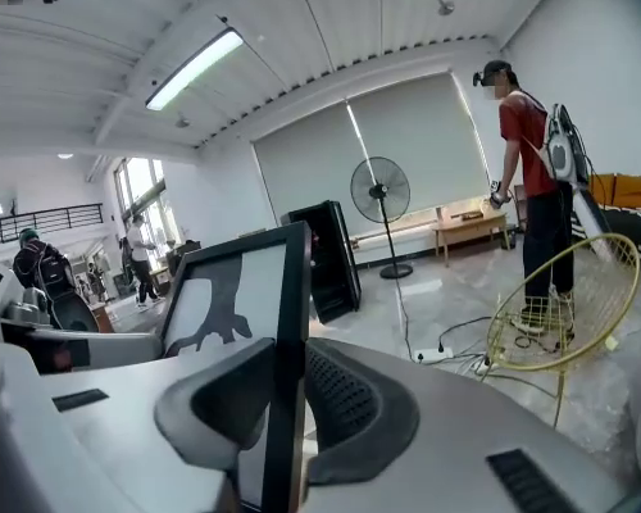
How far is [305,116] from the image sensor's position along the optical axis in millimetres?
2764

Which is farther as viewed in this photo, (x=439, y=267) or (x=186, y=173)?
(x=186, y=173)

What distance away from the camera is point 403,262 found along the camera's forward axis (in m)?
2.82

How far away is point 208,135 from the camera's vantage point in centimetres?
282.2

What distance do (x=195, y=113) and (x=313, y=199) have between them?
2.31 meters

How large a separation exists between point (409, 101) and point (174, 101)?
3.32m

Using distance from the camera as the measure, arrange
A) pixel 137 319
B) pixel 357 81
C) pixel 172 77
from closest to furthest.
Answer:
pixel 172 77 → pixel 137 319 → pixel 357 81

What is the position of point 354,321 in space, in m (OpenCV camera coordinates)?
(0.309, 0.574, 1.719)

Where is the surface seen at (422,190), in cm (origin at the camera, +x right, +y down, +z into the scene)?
(154.4, -95.8, 273.8)

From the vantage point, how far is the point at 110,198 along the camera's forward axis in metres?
4.38

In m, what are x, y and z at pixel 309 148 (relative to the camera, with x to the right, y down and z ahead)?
(-0.137, -1.761, 2.917)

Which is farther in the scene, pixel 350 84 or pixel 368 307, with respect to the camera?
pixel 350 84

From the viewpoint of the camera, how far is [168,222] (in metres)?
4.23

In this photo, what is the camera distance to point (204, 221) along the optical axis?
3.59m

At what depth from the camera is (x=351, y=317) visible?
179.6 centimetres

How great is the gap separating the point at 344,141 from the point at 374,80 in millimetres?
1076

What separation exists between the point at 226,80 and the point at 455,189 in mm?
3491

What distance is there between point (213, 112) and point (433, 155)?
11.104ft

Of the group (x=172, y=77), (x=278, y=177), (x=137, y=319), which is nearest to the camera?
(x=172, y=77)

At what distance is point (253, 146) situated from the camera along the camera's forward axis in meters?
3.09

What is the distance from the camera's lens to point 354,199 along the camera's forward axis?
2387mm

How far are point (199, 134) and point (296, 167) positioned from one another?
1882mm

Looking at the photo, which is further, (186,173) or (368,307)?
(186,173)
